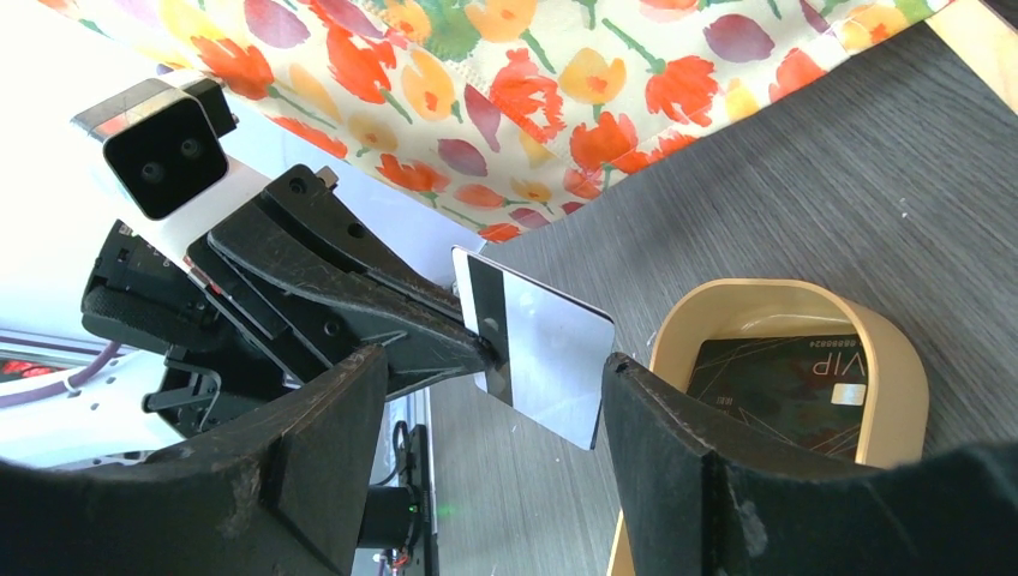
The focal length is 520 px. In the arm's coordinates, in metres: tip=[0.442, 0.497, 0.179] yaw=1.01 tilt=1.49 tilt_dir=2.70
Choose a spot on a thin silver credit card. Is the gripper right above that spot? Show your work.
Thin silver credit card: at (549, 333)
Where the gripper would land: (568, 377)
Offset right in the image ~ 0.006 m, ignoring height (the point only appears left of the landing spot because of the viewpoint)
Offset up in the image ~ 0.009 m
Image right, in the arm's axes = (cos(yaw), sin(yaw)) = (cos(1.01), sin(1.01)) = (0.532, 0.847)
Image up, in the arm's axes = (-sin(yaw), cos(yaw)) = (-0.847, 0.532)
Move = offset right * image right + offset up * image up = 0.006 * (0.532, 0.847) + 0.009 * (-0.847, 0.532) = (-0.004, 0.010) m
Goal = tip + move = (0.442, 0.497) + (-0.004, 0.010) = (0.438, 0.507) m
Distance to move = sqrt((-0.004)**2 + 0.010**2) = 0.011 m
Lined up (within 0.02 m)? 0.011 < 0.02, so yes
